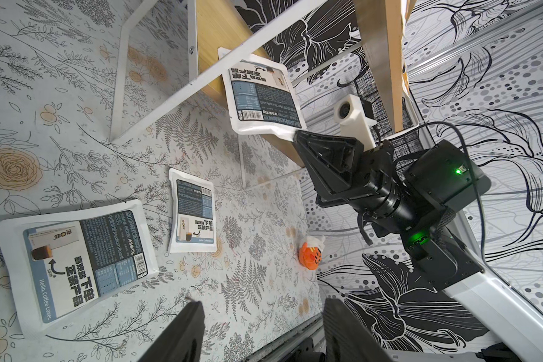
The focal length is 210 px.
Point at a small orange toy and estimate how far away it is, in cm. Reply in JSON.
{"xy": [310, 254], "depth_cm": 63.5}
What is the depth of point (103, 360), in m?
0.21
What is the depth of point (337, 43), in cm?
67.1
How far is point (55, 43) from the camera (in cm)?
25.7
